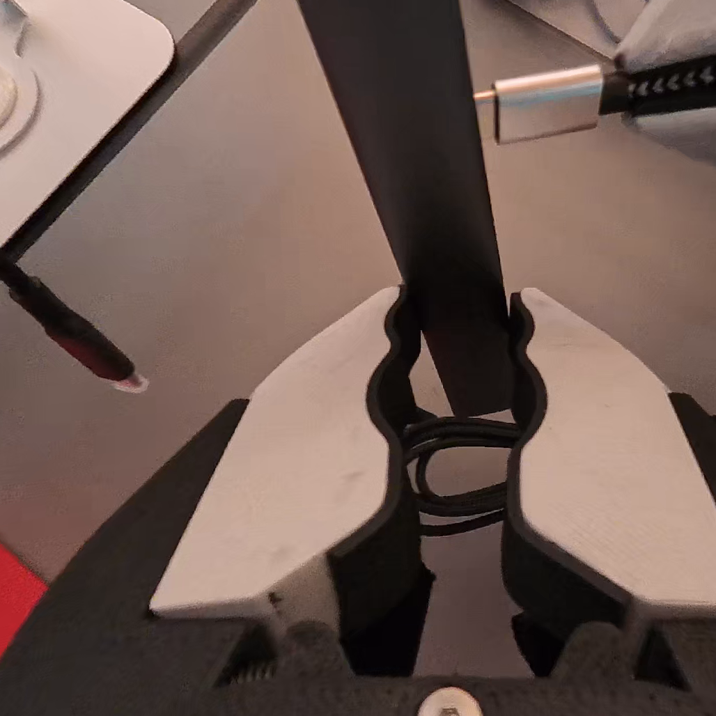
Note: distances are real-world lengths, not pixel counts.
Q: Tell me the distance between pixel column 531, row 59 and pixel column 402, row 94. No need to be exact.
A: ~31 cm
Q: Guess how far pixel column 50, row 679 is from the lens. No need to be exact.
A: ~7 cm
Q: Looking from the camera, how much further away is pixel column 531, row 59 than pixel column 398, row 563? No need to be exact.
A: ~26 cm
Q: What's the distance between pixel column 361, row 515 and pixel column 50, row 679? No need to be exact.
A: ~3 cm
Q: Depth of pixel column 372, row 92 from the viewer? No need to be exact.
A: ~8 cm
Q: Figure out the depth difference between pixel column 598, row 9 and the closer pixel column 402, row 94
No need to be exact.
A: ~21 cm
